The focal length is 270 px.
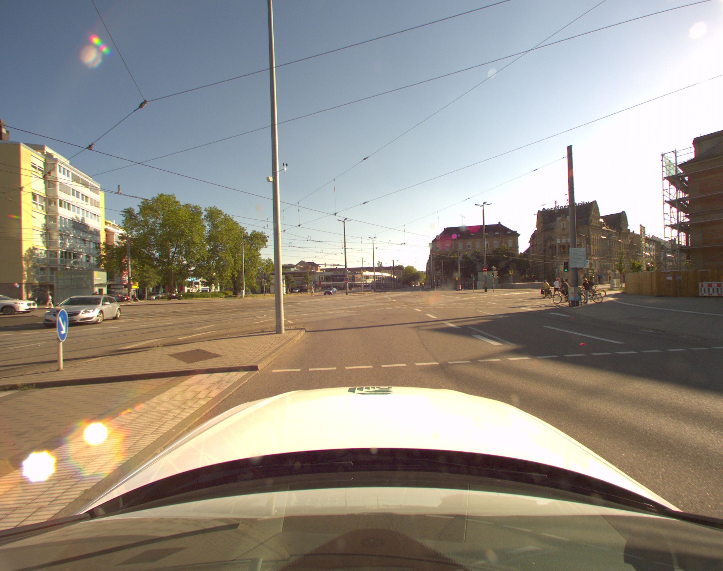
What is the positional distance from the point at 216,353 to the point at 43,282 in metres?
58.3

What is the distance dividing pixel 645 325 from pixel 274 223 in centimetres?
1381

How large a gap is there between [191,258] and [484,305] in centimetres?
6171

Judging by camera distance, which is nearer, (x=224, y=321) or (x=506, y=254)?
(x=224, y=321)

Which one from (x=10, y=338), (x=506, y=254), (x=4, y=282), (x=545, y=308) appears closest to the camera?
(x=10, y=338)

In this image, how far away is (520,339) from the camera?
7.87 meters

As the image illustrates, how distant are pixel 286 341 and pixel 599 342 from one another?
27.4 ft

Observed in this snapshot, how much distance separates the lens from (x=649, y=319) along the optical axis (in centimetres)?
1112

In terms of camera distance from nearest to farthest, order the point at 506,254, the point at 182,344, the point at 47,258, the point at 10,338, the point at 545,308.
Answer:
the point at 182,344 < the point at 10,338 < the point at 545,308 < the point at 47,258 < the point at 506,254

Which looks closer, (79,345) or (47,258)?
(79,345)

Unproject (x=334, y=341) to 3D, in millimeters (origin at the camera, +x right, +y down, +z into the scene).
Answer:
(-912, 1621, 7712)

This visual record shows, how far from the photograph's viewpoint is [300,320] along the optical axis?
12.6 metres

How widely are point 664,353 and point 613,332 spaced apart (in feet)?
10.1

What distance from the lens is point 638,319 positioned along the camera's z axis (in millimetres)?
11408

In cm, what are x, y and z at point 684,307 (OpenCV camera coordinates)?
(1583, 118, 1345)

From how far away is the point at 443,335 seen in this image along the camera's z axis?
8.58m

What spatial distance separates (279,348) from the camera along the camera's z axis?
6.44m

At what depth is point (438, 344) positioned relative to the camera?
7341 mm

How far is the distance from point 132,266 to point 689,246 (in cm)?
7043

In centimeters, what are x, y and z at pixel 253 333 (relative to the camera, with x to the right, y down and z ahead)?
(-351, 153, 840)

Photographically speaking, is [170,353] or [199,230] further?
[199,230]

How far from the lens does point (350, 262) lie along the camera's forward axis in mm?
50093

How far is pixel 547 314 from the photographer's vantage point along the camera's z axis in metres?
13.8
